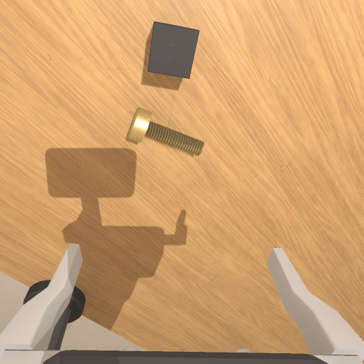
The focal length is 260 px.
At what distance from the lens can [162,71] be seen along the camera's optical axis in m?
0.20

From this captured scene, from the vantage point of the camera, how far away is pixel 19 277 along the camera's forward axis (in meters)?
0.36

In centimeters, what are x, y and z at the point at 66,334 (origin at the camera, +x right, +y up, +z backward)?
(-76.7, -101.8, -165.3)

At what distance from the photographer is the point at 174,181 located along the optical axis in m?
0.30

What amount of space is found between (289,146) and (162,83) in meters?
0.15

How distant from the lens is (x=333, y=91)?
25.6 centimetres

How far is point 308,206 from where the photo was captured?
1.089 feet

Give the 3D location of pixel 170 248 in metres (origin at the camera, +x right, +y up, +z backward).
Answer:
(-0.017, -0.093, -0.355)

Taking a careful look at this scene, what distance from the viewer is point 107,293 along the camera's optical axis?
0.40 metres

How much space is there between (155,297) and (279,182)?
0.26 metres

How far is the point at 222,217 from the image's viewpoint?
331mm

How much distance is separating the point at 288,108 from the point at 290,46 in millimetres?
55

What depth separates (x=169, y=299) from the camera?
417mm

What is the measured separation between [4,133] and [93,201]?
11.6cm

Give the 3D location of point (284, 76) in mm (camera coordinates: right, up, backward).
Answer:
(93, 97, -244)

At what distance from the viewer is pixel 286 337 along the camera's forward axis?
1.663 feet

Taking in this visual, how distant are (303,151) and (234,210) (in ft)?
0.33
